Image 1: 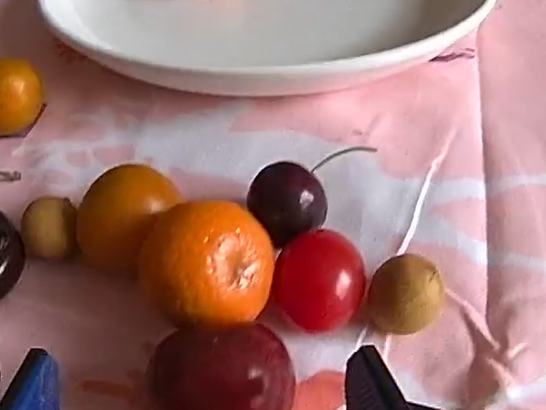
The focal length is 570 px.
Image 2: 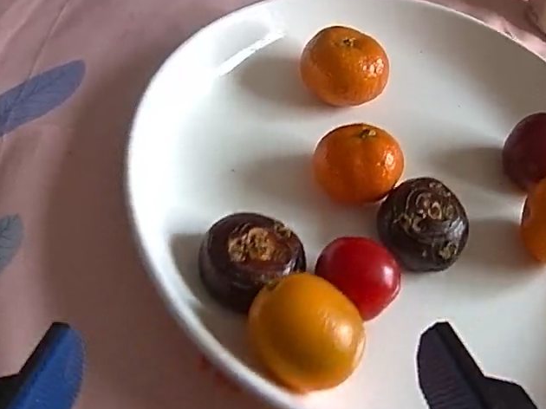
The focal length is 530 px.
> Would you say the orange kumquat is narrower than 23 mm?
nope
